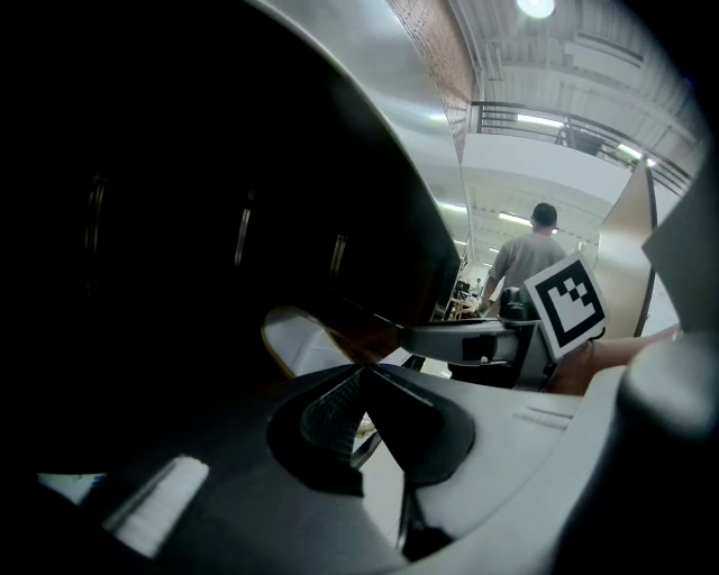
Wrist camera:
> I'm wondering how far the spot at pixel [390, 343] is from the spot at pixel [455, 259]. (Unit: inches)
10.8 inches.
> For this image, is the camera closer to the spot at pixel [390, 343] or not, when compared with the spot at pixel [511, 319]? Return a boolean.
False
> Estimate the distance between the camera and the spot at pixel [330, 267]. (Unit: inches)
25.9 inches.
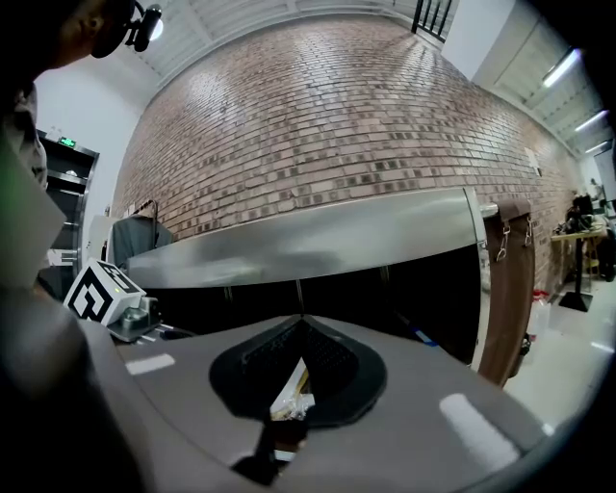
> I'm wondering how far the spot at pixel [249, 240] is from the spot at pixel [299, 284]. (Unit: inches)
17.7 inches.
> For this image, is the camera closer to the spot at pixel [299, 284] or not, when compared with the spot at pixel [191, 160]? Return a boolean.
True
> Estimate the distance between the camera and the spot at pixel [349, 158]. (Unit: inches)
26.6 inches.
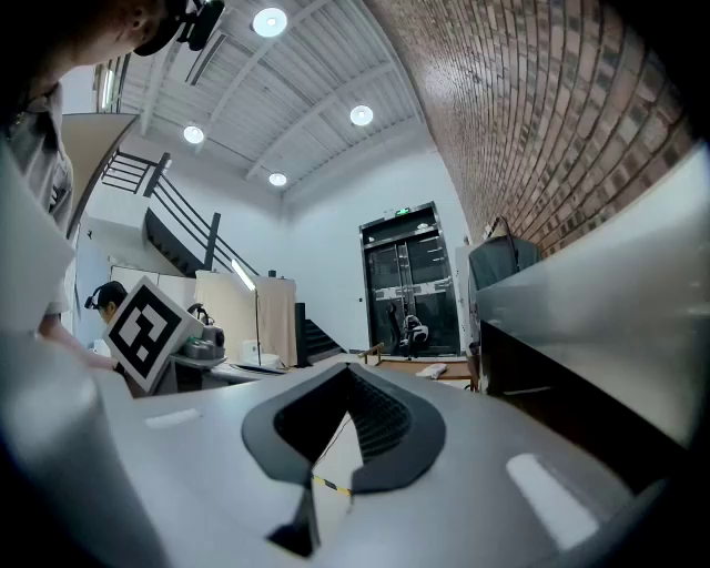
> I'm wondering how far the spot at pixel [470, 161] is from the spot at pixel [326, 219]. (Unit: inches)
158.0 inches.
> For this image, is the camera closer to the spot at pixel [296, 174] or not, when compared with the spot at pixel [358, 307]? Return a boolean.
False
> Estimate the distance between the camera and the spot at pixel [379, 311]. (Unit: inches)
154.3 inches.
